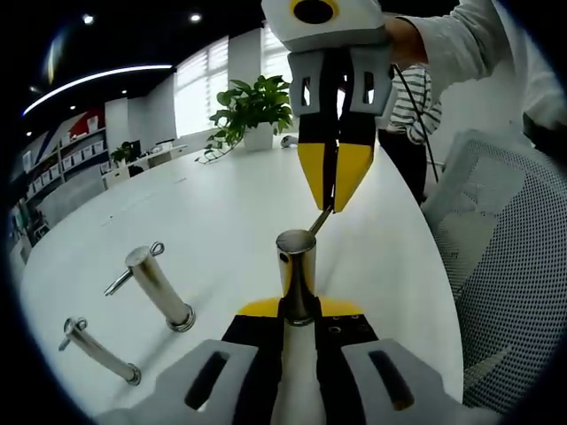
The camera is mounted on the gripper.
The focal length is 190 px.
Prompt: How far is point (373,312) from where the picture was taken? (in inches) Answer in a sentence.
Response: From the lens, point (373,312) is about 4.5 in away.

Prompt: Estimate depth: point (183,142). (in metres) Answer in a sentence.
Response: From the viewpoint of this photo, point (183,142) is 3.223 m away.

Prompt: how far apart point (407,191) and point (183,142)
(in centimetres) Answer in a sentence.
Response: A straight line from point (407,191) to point (183,142) would be 418.0 cm long.

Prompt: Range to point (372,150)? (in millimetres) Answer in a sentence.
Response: The camera sees point (372,150) at a depth of 104 mm.

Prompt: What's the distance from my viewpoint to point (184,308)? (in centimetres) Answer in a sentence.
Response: The depth of point (184,308) is 10.6 cm.

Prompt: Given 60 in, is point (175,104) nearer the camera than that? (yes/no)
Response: No

